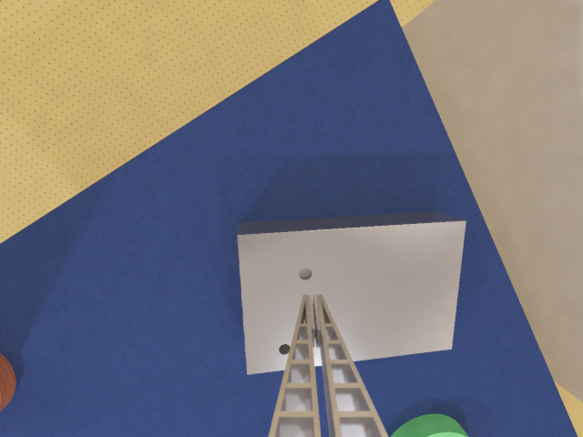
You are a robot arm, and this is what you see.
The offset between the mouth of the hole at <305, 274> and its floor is 0.5 centimeters.
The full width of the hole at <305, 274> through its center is 1.1 centimeters.
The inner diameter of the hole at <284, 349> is 1.0 centimeters.
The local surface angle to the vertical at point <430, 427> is 0°.
